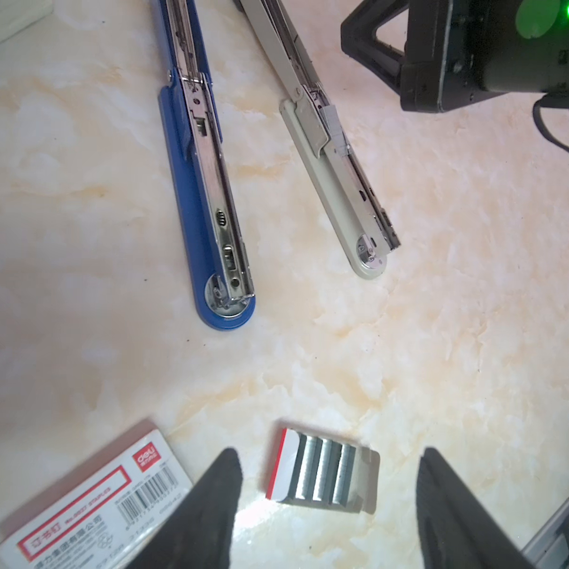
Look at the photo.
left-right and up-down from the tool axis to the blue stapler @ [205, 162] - left by 7.2 cm / up by 6.2 cm
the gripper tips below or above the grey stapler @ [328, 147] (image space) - below
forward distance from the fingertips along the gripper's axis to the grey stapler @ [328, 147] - 20.5 cm
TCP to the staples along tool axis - 7.8 cm
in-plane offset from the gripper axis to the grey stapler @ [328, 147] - right by 0.4 cm / up by 6.5 cm
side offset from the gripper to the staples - left by 0.1 cm
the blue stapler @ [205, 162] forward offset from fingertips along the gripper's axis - 14.4 cm
